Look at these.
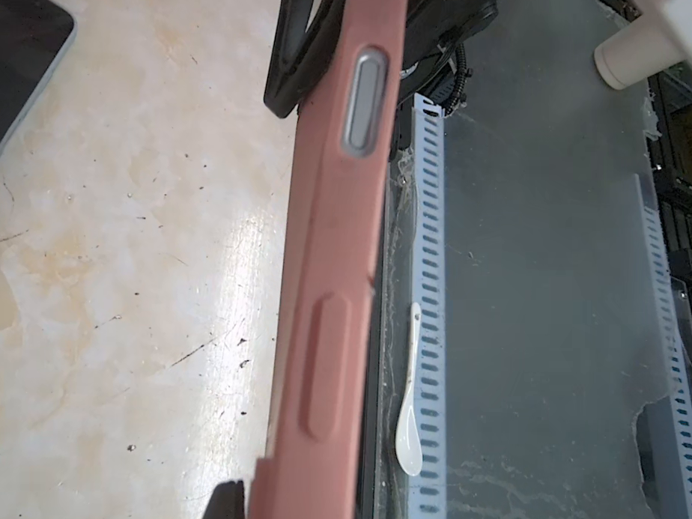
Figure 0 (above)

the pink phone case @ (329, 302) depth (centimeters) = 7.0
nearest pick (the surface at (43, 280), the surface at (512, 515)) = surface at (43, 280)
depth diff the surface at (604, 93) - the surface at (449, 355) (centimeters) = 27.5
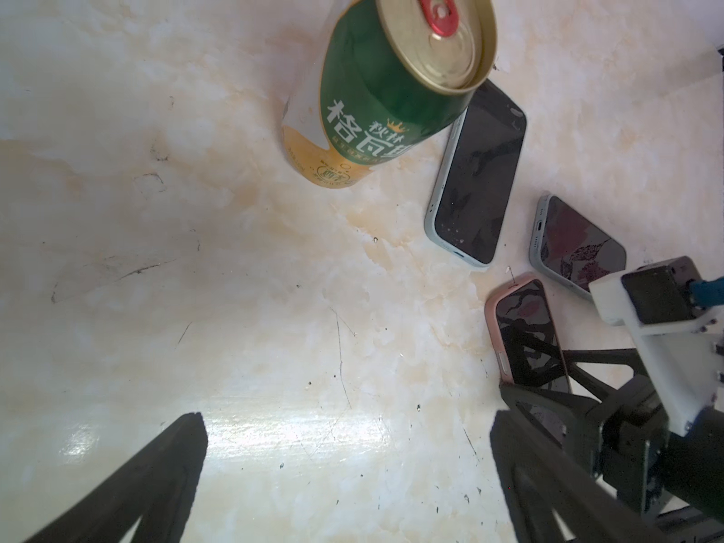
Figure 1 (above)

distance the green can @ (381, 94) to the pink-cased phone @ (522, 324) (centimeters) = 24.4
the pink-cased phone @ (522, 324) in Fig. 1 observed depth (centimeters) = 28.1
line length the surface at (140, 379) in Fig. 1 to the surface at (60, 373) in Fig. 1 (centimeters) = 3.3
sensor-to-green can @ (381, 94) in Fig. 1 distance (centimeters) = 10.6
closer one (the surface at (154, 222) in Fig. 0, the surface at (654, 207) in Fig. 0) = surface at (154, 222) in Fig. 0
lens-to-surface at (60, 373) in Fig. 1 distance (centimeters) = 14.0
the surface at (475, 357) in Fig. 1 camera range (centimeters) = 26.9
